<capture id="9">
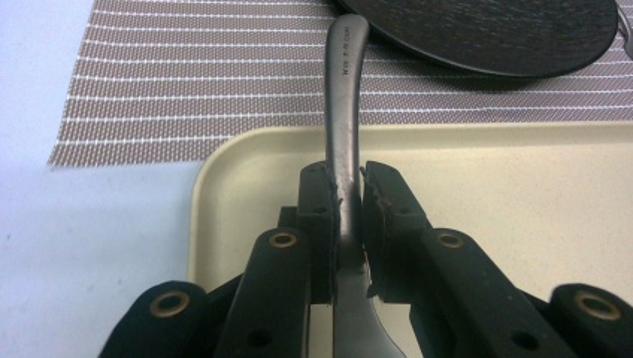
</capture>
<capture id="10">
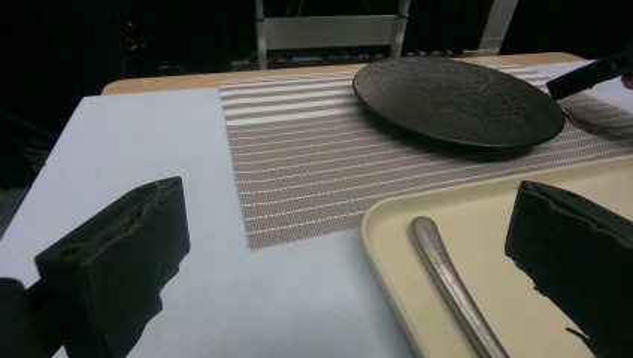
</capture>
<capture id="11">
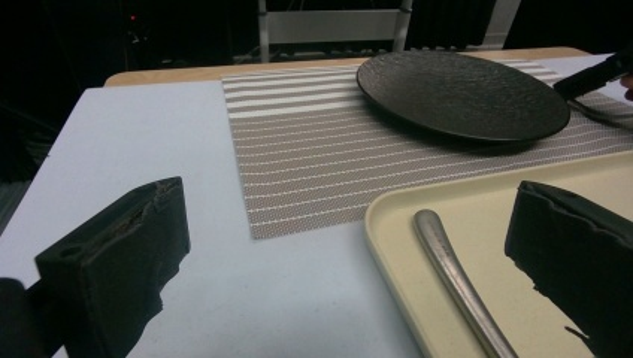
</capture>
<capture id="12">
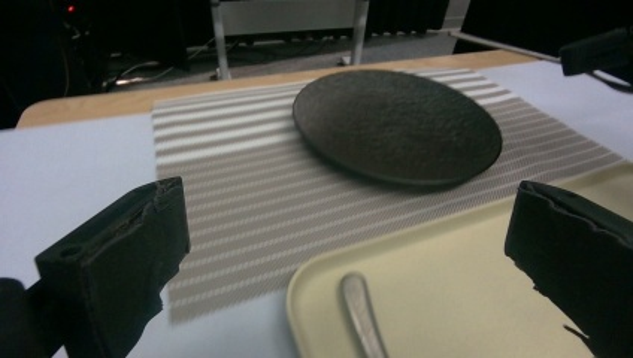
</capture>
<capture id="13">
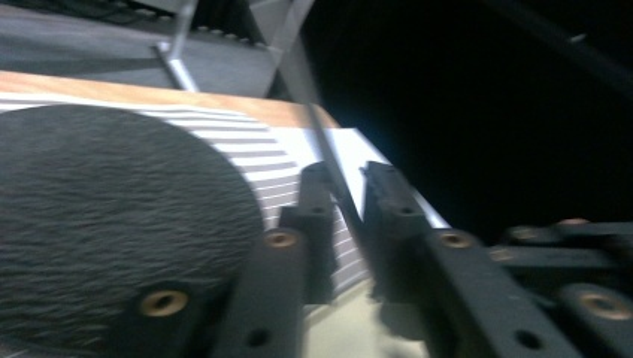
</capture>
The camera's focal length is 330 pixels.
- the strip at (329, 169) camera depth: 11 centimetres
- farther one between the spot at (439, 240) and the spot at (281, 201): The spot at (281, 201)
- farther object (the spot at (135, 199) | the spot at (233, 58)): The spot at (233, 58)
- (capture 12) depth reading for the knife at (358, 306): 19 centimetres
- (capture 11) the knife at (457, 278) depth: 18 centimetres
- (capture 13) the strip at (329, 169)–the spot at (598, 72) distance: 108 centimetres
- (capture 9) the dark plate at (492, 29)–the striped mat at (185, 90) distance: 19 centimetres
